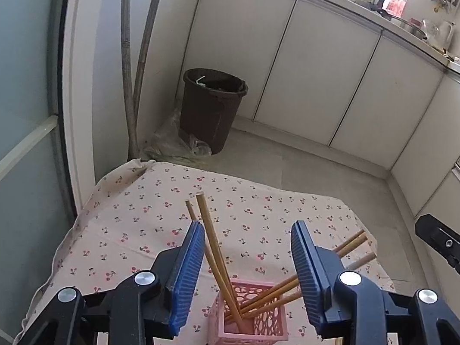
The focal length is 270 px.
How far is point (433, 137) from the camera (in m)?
1.02
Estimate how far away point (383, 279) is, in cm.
47.4
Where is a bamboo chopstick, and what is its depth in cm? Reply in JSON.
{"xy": [202, 209], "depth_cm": 25.3}
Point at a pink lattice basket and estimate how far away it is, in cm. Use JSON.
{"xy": [269, 326], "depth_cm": 28.1}
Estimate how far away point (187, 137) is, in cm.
101.2
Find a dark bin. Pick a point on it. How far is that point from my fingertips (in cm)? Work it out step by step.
Where the fingertips would meet: pixel (248, 232), depth: about 13.1 cm
Dark bin: pixel (212, 96), depth: about 92.7 cm
Forward = object depth - fingertip depth = 92.7 - 13.1 = 79.6 cm
Right of the fingertips: about -13.4 cm
Down from the fingertips: about -27.3 cm
Straight-line distance = sqrt(forward^2 + right^2 + down^2) = sqrt(79.6^2 + (-13.4)^2 + (-27.3)^2) = 85.2 cm
